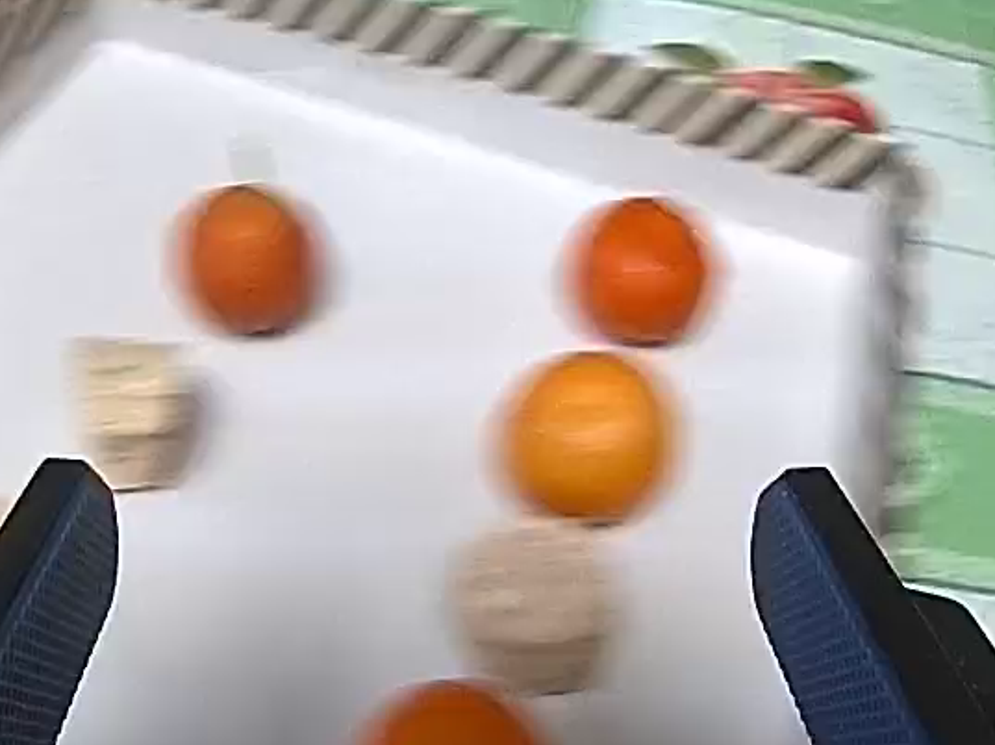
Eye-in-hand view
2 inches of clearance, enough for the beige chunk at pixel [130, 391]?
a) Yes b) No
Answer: a
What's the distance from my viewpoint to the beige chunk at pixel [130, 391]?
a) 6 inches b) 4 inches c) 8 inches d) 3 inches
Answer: c
